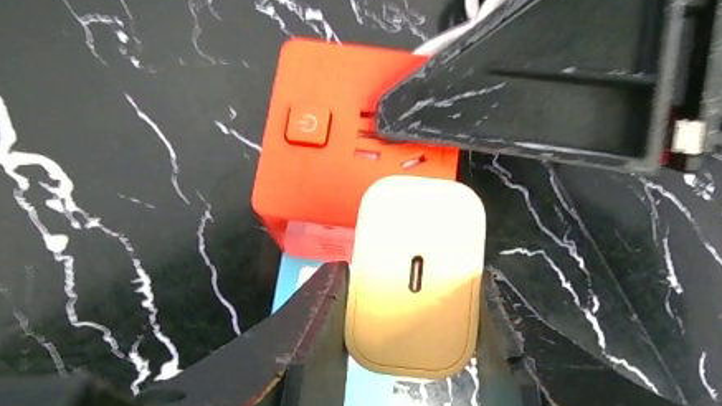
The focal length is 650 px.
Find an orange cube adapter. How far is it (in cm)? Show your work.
Pixel: (324, 154)
Opposite edges: (263, 143), (457, 166)
Size in pixels = √((457 − 263)² + (166 − 143)²) = 195 px
Real size ≈ 5.9 cm
Distance = focal length × real size ÷ size in pixels = 650 × 5.9 ÷ 195 = 19.7 cm
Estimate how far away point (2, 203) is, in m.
0.252
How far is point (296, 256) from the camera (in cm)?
23.5
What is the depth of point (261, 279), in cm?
26.8
